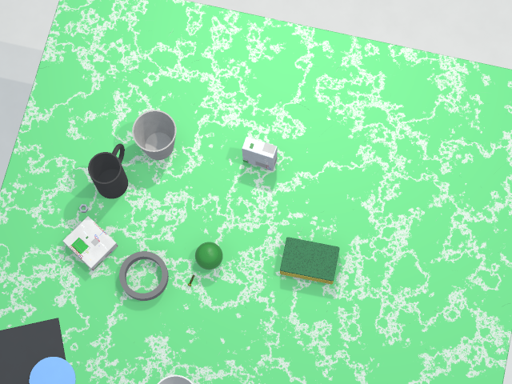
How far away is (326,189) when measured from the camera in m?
2.398

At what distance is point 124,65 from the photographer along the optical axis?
248.1 centimetres

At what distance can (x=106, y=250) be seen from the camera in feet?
7.677

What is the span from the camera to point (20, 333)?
84.93 inches

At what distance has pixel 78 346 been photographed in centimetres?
231.7

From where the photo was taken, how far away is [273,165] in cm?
237.3

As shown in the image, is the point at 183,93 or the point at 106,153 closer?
the point at 106,153

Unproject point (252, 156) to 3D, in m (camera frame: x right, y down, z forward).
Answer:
(-0.007, -0.073, 2.359)

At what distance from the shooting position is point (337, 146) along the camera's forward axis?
2424 mm

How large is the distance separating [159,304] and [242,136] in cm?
39.7

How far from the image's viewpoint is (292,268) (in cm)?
231.4

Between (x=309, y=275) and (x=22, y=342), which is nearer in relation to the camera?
(x=22, y=342)

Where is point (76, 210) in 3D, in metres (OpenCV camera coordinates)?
(-0.375, 0.039, 2.394)

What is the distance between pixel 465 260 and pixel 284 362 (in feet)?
1.400

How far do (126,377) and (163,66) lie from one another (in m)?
0.669

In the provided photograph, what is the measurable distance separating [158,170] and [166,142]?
0.063 meters
